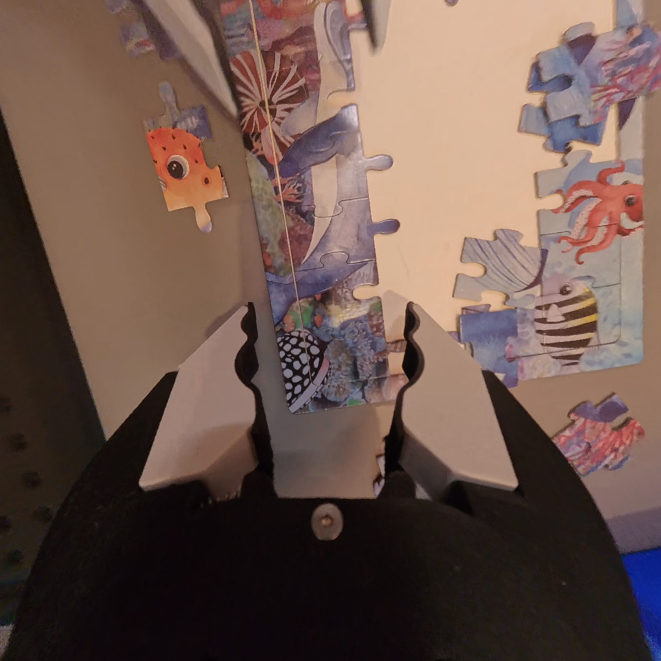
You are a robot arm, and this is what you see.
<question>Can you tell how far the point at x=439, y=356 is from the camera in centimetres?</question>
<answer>About 9.5 cm.</answer>
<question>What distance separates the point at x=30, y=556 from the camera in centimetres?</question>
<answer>About 15.5 cm.</answer>
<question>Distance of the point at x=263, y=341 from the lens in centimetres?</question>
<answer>About 16.3 cm.</answer>
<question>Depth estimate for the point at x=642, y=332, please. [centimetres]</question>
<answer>About 16.7 cm.</answer>
